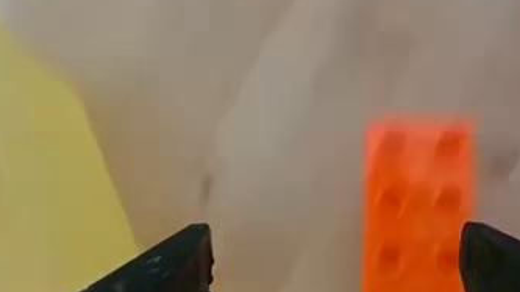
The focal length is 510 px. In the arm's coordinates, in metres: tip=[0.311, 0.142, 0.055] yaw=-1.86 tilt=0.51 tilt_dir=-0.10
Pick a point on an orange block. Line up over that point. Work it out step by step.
Orange block: at (420, 185)
Going straight down, the gripper lands at: (338, 251)
Error right in the image ≈ 0.025 m
Error up in the image ≈ 0.019 m
Image right, in the arm's axes = (cos(yaw), sin(yaw)) = (cos(-1.86), sin(-1.86)) = (-0.285, -0.958)
Image up, in the arm's axes = (-sin(yaw), cos(yaw)) = (0.958, -0.285)
Move = error right * image right + error up * image up = 0.025 * (-0.285, -0.958) + 0.019 * (0.958, -0.285) = (0.011, -0.029) m
Target = tip + move = (0.311, 0.142) + (0.011, -0.029) = (0.322, 0.113) m
Distance to move = sqrt(0.011^2 + (-0.029)^2) = 0.031 m
Lined up already (within 0.02 m)? 0.031 >= 0.02, so no
